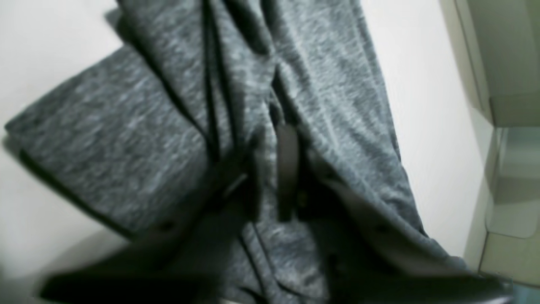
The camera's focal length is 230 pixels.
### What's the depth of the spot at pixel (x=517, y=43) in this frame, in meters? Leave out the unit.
0.395

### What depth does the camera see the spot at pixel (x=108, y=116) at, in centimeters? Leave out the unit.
9.8

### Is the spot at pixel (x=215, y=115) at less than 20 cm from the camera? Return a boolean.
true

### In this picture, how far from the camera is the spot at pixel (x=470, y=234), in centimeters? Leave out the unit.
44.5

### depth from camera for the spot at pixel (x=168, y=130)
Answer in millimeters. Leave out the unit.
114

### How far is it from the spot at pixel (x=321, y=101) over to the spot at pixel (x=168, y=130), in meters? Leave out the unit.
0.109

